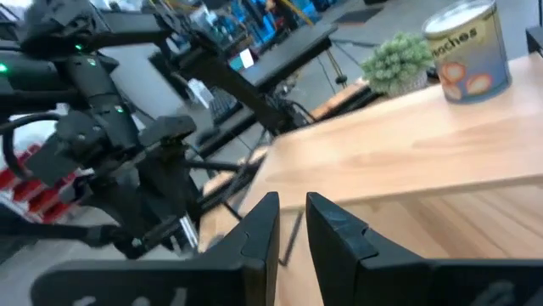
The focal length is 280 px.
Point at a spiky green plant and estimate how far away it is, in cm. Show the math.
Position in the image: (400, 59)
Endpoints: (384, 44), (409, 81)
Size in pixels = sqrt((409 - 384)^2 + (81 - 44)^2) = 45 px
Physical size ≈ 10.3 cm
Depth = focal length * physical size / size in pixels = 280 * 10.3 / 45 = 64.1 cm
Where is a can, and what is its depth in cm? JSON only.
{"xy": [462, 29], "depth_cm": 27.9}
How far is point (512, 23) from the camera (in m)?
2.080
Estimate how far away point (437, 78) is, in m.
0.630
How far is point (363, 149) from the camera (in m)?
0.375
